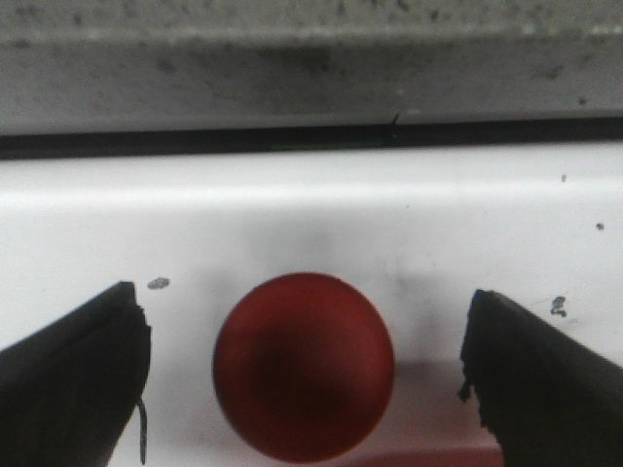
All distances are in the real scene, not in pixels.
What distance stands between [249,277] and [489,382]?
10.4 cm

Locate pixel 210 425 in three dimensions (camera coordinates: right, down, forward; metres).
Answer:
(-0.036, 0.076, 0.170)

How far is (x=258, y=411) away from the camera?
10.9 cm

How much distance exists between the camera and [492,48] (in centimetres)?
10.9

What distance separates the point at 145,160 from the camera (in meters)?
0.191

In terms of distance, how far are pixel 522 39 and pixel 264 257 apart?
0.378ft

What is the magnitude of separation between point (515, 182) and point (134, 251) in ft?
0.499

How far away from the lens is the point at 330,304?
0.379ft

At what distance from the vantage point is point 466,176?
0.193 m

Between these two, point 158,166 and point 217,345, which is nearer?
point 217,345

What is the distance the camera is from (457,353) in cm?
17.5

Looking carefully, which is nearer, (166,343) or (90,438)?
(90,438)

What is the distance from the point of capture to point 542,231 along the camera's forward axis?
0.618 ft

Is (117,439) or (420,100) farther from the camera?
(420,100)

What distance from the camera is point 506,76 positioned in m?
0.124

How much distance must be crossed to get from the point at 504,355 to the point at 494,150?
12.3 cm

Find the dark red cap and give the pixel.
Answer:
(303, 365)

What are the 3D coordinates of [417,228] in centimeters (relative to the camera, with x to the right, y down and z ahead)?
(4.1, 0.6, 18.7)
